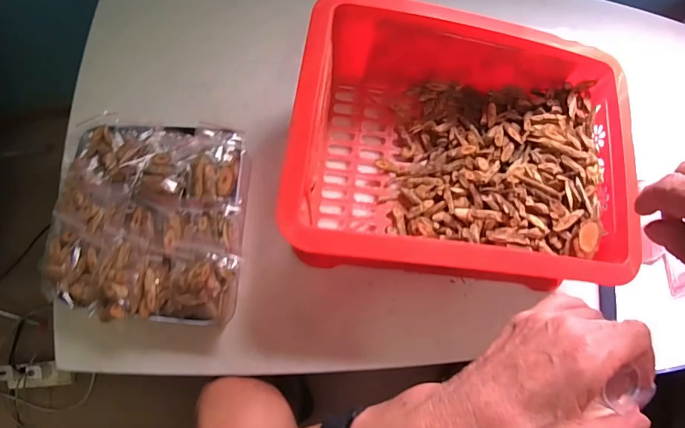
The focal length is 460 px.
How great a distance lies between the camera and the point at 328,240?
1.031 ft

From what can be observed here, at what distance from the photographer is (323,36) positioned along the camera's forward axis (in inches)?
13.63

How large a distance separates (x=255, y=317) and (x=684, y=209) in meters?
0.365

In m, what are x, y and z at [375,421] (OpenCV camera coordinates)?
(0.017, 0.113, 0.231)

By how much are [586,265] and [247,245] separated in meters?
0.311

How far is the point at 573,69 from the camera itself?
1.292ft

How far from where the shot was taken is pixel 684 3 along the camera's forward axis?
1.900ft

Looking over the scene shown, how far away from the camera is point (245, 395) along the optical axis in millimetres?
397

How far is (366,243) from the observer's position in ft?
1.037

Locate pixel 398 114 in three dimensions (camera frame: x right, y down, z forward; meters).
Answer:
(0.056, -0.101, 0.455)

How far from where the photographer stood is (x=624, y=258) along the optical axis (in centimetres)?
32.7

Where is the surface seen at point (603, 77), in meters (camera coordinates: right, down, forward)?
(0.249, -0.138, 0.375)

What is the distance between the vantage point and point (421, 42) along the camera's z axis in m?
0.396

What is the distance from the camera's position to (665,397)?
0.706m

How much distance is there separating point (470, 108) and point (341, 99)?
0.445ft
